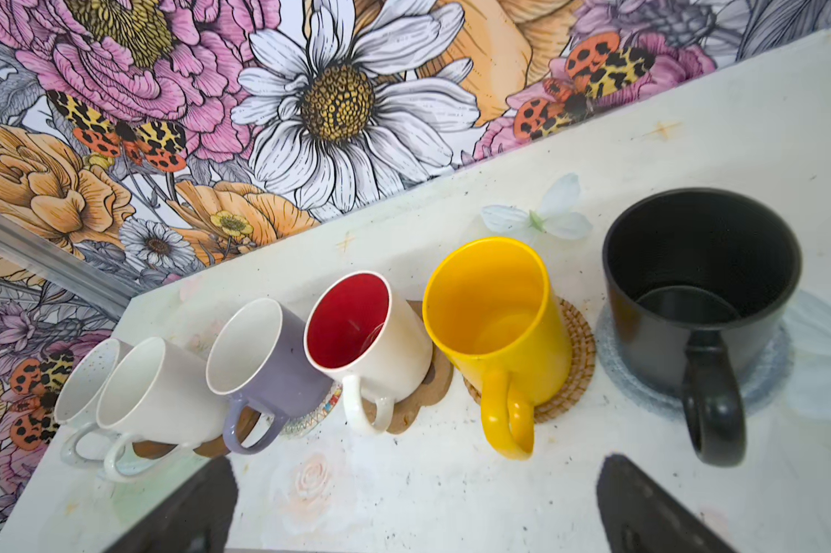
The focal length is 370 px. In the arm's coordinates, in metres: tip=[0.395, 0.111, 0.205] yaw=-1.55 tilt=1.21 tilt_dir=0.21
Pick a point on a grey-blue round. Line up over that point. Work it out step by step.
Grey-blue round: pixel (772, 372)
Where the gripper would land: (557, 544)
Error right in the image ≈ 0.146 m
Error up in the image ≈ 0.072 m
Image right, in the arm's axes = (cos(yaw), sin(yaw)) = (cos(-1.55), sin(-1.55)) = (0.021, -1.000)
Image up, in the arm's axes = (-sin(yaw), cos(yaw)) = (1.000, 0.021)
Move = error right × image right + error up × image up = 0.146 × (0.021, -1.000) + 0.072 × (1.000, 0.021) = (0.075, -0.144) m
New position = tip + move = (0.395, 0.111) + (0.075, -0.144) = (0.470, -0.033) m
Distance to move = √(0.075² + (-0.144)²) = 0.162 m
Lined up already (within 0.02 m)? 0.162 ≥ 0.02, so no
